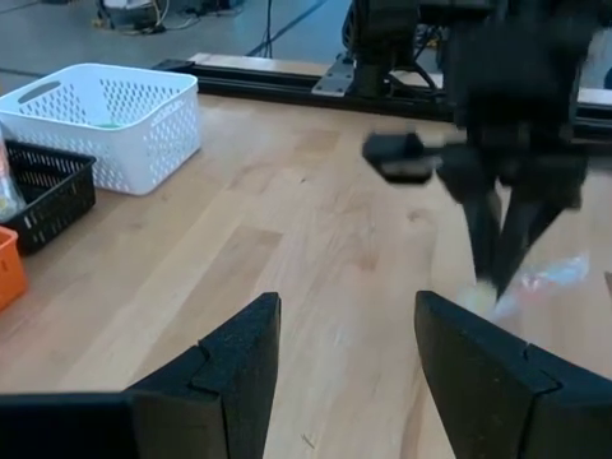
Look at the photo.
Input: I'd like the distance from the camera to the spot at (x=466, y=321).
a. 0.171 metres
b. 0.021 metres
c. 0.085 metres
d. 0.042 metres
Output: c
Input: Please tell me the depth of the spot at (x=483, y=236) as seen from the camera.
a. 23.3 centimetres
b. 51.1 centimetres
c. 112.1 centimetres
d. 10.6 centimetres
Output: a
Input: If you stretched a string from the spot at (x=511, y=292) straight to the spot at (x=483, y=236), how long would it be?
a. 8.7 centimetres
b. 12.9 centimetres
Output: b
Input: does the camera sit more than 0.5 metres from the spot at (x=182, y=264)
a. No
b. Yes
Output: a
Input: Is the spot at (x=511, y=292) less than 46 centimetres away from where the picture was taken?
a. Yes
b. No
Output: a
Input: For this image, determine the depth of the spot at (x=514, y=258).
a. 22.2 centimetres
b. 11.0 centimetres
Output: a
